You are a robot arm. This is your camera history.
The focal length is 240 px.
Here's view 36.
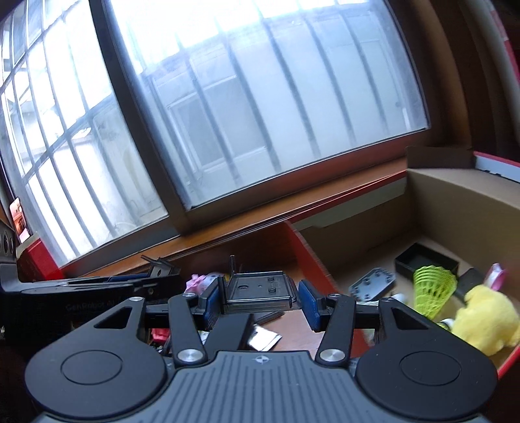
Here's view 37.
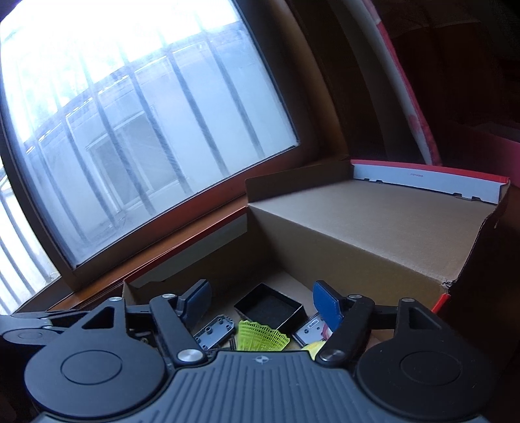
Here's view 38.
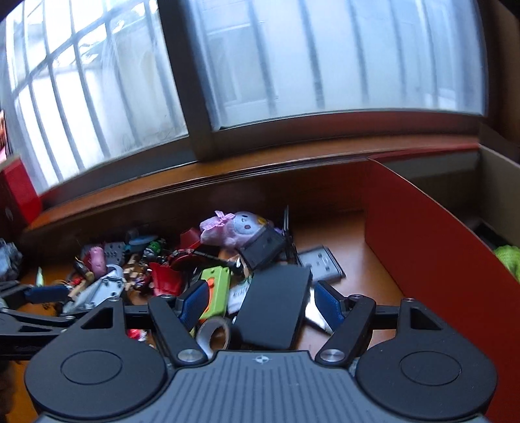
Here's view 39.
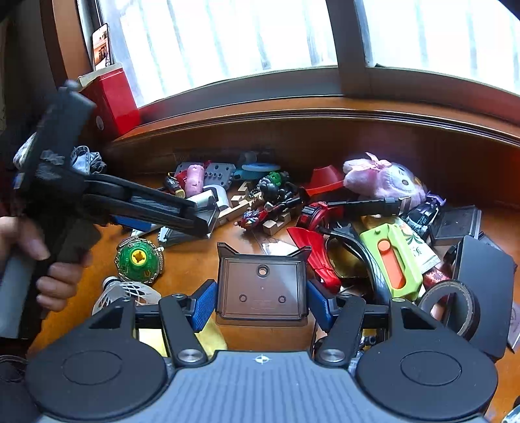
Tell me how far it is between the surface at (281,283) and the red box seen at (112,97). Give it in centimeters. Roughly 65.4cm.
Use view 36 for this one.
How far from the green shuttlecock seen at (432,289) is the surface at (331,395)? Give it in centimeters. Around 28.3cm, point to point.
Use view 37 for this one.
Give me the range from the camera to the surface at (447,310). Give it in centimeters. Maybe 11.8cm.
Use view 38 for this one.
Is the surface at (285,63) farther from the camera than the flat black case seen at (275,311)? yes
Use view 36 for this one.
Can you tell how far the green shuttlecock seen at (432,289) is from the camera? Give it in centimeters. It's about 24.5cm away.
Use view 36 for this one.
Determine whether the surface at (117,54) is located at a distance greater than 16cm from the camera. yes
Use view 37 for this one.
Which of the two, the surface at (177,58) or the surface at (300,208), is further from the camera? The surface at (177,58) is the more distant one.
